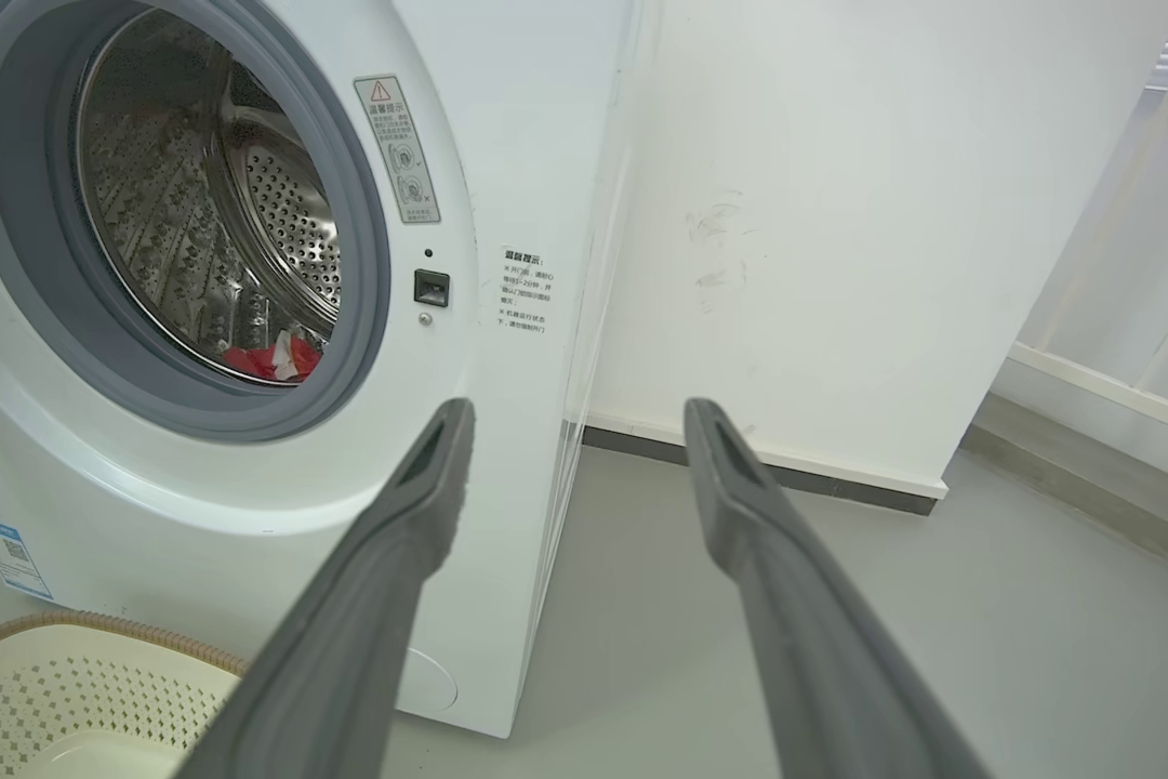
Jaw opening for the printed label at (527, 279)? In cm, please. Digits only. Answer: 3.3
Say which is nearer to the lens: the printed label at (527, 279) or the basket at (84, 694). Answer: printed label
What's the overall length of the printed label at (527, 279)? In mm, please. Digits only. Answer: 47
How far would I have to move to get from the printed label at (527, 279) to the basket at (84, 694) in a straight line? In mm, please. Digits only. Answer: 576
